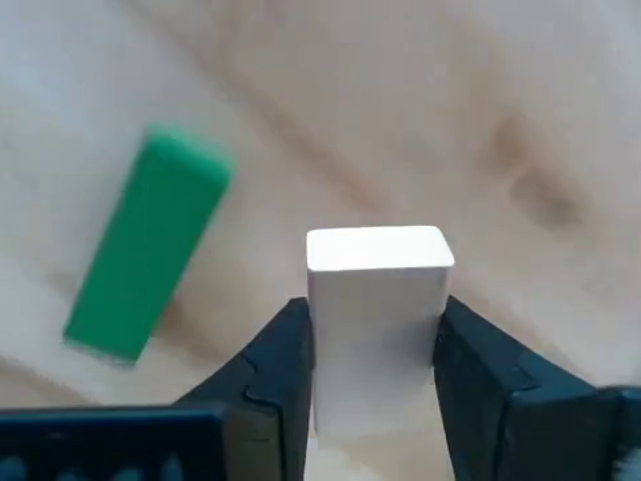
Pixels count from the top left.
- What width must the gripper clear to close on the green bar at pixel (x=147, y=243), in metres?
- Close to 0.025 m.
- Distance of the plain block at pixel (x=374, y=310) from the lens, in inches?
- Roughly 3.6 in.
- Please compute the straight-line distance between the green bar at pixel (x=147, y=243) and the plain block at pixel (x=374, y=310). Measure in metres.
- 0.073 m
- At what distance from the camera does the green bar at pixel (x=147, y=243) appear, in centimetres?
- 12.6 cm, roughly.
